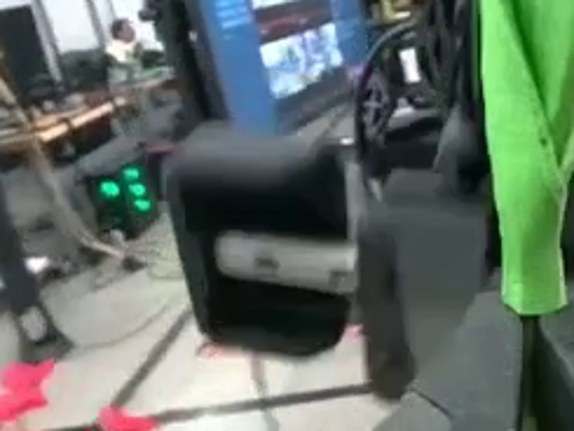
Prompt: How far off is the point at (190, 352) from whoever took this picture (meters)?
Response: 3.455

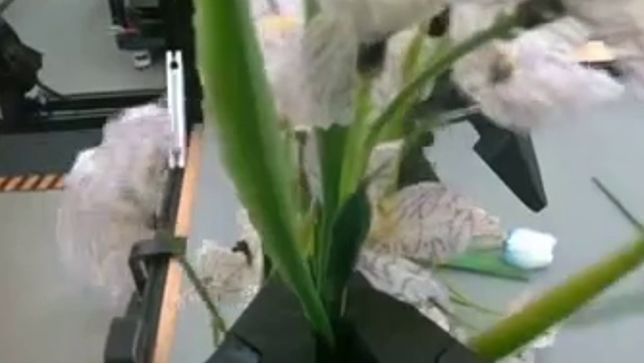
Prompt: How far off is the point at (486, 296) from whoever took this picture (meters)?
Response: 0.582

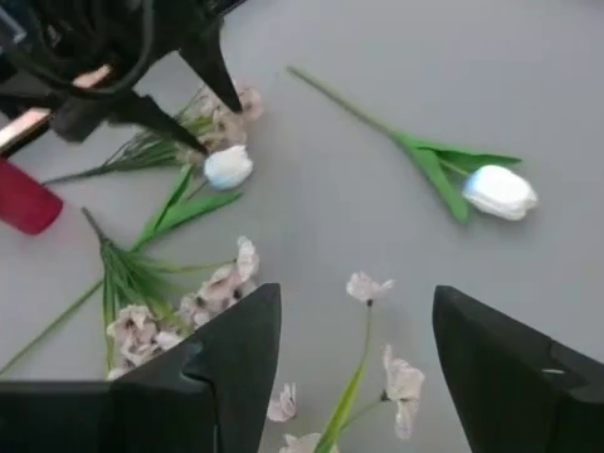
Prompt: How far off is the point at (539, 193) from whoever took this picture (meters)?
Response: 0.277

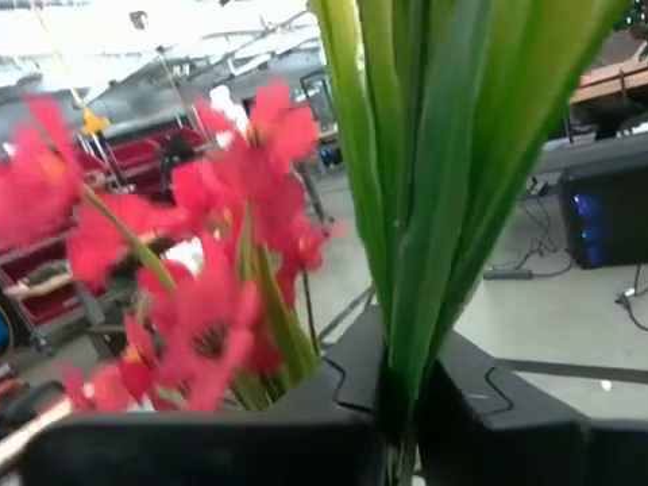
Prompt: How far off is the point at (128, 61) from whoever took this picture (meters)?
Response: 4.422

